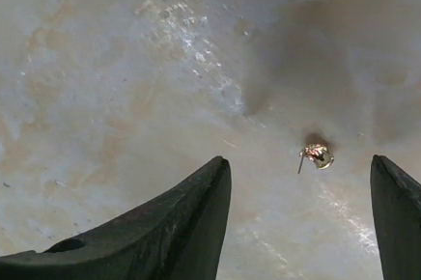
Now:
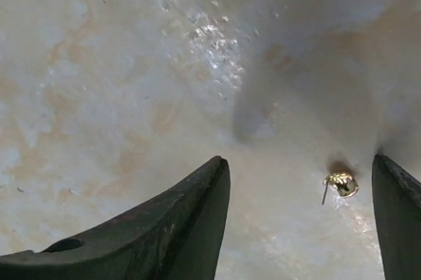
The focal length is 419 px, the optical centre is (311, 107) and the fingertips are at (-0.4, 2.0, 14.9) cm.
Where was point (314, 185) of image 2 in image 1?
[291, 159]
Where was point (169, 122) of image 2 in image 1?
[148, 103]
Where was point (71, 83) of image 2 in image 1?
[51, 70]
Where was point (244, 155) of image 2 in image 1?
[223, 134]
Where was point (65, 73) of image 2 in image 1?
[44, 60]
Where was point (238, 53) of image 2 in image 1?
[209, 29]
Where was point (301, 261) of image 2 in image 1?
[287, 240]
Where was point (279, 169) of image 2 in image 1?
[257, 145]
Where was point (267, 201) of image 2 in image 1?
[250, 180]
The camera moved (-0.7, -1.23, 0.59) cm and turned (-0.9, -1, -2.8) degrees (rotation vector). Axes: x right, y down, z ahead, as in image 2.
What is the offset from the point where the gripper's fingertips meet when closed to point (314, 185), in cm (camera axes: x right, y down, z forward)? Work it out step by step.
Same point in image 1: (291, 159)
Lens distortion: small
Without the rotation = (291, 159) rotated by (0.9, 1, 2.8) degrees = (296, 151)
Parallax in y = 151 - 185 = -34 px
Pixels from centre = 151 - 107 = 44 px
Depth = (focal length × move down - pixels from centre × move ahead) / parallax = (419 × (-1.23) - 44 × 0.59) / (-34) = (-515.37 - 25.96) / (-34) = -541.33 / (-34) = 15.9 cm
Right of the camera = (x - centre x) × depth / focal length = (314 - 311) × 15.9 / 419 = 0.1 cm
Down from the camera = (y - centre y) × depth / focal length = (185 - 107) × 15.9 / 419 = 3.0 cm
From the fingertips = (right, down, depth) - fingertips = (0.1, 3.0, 15.9) - (-0.4, 2.0, 14.9) = (0.5, 1.0, 1.0) cm
Between the fingers? maybe
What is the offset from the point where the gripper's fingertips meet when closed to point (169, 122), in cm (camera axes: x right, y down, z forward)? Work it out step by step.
Same point in image 1: (148, 103)
Lens distortion: small
Without the rotation = (148, 103) rotated by (0.9, 1, 2.8) degrees = (157, 89)
Parallax in y = 89 - 122 = -33 px
Pixels from centre = 89 - 107 = -18 px
Depth = (focal length × move down - pixels from centre × move ahead) / parallax = (419 × (-1.23) - (-18) × 0.59) / (-33) = (-515.37 - (-10.62)) / (-33) = -504.75 / (-33) = 15.3 cm
Right of the camera = (x - centre x) × depth / focal length = (169 - 311) × 15.3 / 419 = -5.2 cm
Down from the camera = (y - centre y) × depth / focal length = (122 - 107) × 15.3 / 419 = 0.5 cm
From the fingertips = (right, down, depth) - fingertips = (-5.2, 0.5, 15.3) - (-0.4, 2.0, 14.9) = (-4.8, -1.5, 0.4) cm
Between the fingers? maybe
